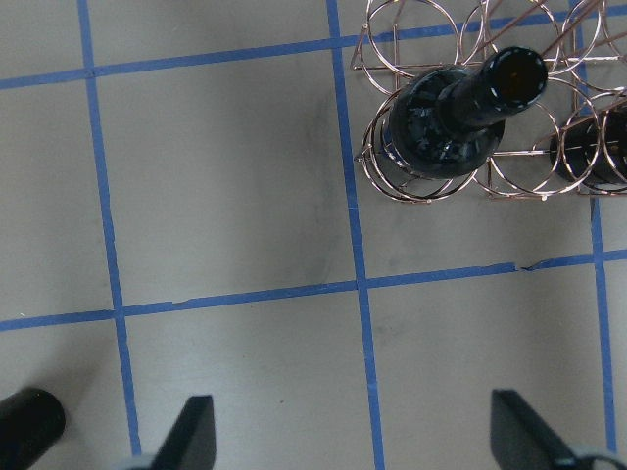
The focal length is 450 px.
Estimate the distance between the camera and the spot at pixel <245, 142>. In inches, please. Answer in a sentence. -> The spot at pixel <245, 142> has a depth from the camera of 17.5 inches.
Estimate the distance between the camera and the spot at pixel <327, 360>. In inches, please. Answer in a sentence. -> The spot at pixel <327, 360> has a depth from the camera of 17.9 inches.
Estimate the distance between the camera and the spot at pixel <240, 211>. In inches, please. Answer in a sentence. -> The spot at pixel <240, 211> has a depth from the camera of 17.6 inches.
Estimate the distance between the camera and the spot at pixel <112, 353>. In inches, please. Answer in a sentence. -> The spot at pixel <112, 353> has a depth from the camera of 17.9 inches.
Estimate the distance between the camera and the spot at pixel <554, 26>. In inches, please. Answer in a sentence. -> The spot at pixel <554, 26> has a depth from the camera of 17.1 inches.
Estimate the distance between the camera and the spot at pixel <440, 141>. In inches, please. Answer in a sentence. -> The spot at pixel <440, 141> has a depth from the camera of 10.7 inches.
What distance separates the spot at pixel <234, 344> from the camera (inches)? Answer in a sentence. -> The spot at pixel <234, 344> is at a depth of 17.9 inches.
